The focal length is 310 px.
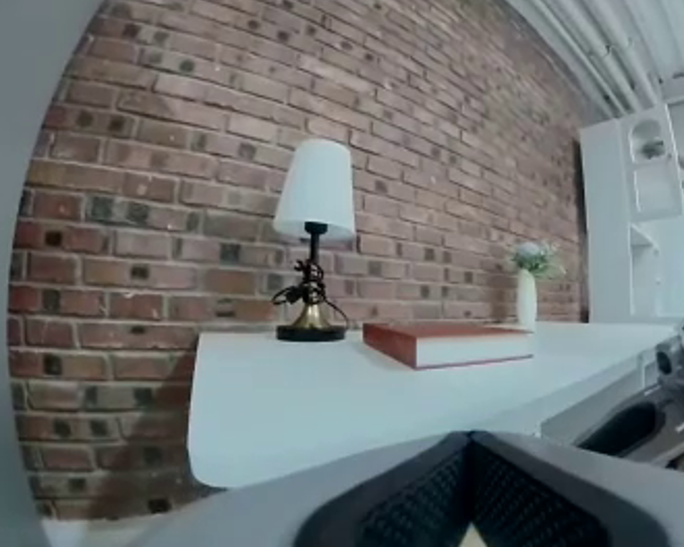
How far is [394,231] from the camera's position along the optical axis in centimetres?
90.4

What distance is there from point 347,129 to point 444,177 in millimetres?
368

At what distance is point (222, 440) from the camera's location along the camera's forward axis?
0.526 feet

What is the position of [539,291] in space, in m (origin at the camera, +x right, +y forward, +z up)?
(0.874, 1.212, -0.078)

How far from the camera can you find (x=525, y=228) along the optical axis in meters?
1.193

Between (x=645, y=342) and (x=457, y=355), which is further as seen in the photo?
(x=645, y=342)

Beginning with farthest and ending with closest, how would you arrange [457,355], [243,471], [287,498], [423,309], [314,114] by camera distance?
1. [423,309]
2. [314,114]
3. [457,355]
4. [243,471]
5. [287,498]

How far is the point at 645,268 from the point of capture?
1.475 meters

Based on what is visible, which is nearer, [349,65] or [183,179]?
[183,179]

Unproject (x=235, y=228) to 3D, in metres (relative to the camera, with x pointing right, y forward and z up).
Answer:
(-0.239, 0.730, 0.098)

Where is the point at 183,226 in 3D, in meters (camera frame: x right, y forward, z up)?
(-0.339, 0.685, 0.097)

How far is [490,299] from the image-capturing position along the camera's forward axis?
1062mm

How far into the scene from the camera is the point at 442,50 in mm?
1037

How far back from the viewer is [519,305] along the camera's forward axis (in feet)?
3.187

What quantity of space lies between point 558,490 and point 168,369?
0.739m

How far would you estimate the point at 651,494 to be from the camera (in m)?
0.038

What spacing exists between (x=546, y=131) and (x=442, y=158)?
0.876 metres

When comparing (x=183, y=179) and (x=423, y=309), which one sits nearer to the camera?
(x=183, y=179)

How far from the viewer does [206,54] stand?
2.314 feet

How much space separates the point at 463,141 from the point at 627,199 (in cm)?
102.1

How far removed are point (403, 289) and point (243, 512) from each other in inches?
33.77

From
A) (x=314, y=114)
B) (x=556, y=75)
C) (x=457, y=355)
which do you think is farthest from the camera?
(x=556, y=75)

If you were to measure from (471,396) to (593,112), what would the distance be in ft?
8.846
